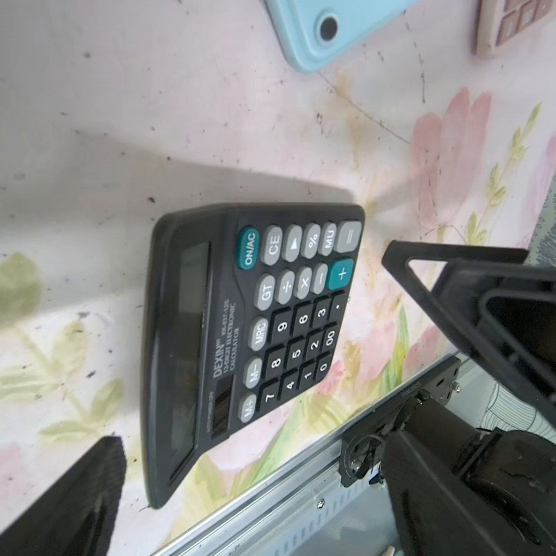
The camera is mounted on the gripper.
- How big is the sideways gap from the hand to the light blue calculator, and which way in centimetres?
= 2.6 to the right
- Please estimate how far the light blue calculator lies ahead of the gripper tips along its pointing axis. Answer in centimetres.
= 9.7
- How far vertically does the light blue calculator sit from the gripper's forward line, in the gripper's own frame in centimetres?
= 11.5 up
